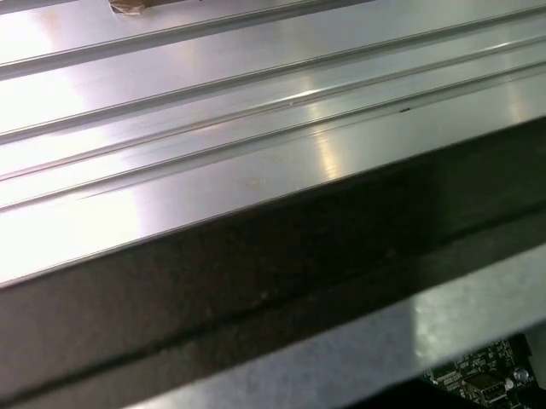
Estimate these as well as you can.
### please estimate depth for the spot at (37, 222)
approximately 18.7 centimeters

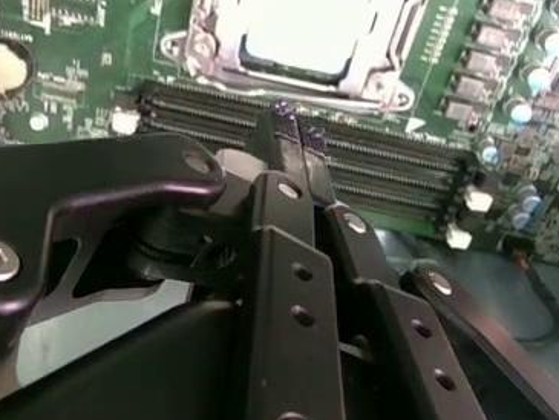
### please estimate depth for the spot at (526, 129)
approximately 25.3 centimeters

